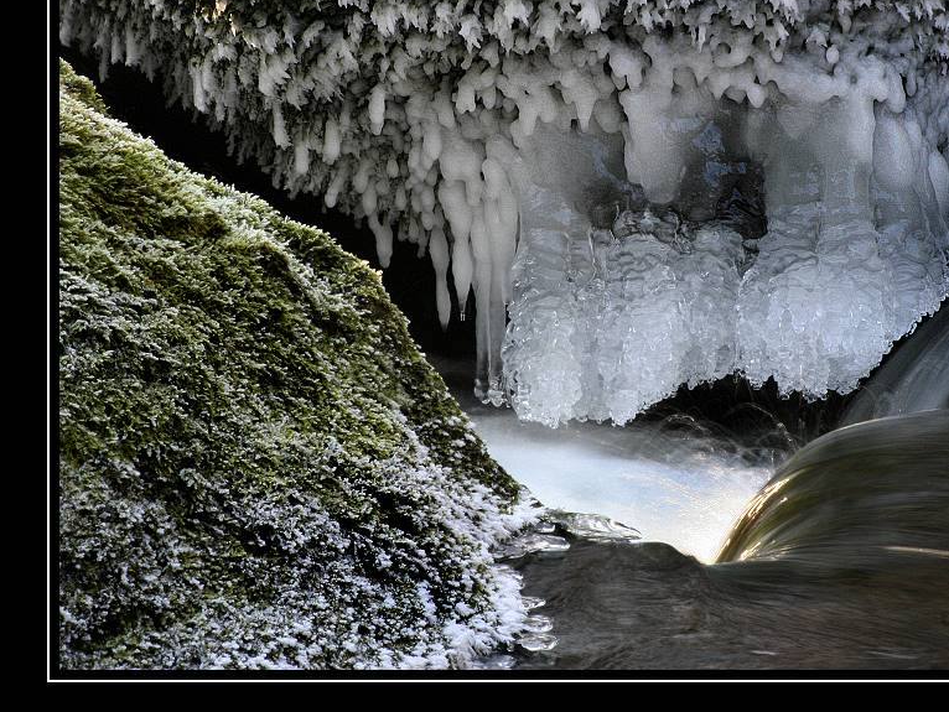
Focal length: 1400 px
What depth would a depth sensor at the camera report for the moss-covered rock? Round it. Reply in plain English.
Approximately 5 feet.
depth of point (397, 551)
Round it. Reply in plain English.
I'd estimate 5 feet.
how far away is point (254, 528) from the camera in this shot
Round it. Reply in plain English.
About 5 feet from the camera.
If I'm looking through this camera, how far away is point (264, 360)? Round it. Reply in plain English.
Looks like 5 feet.
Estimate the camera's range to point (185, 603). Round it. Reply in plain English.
Its depth is about 4 feet.
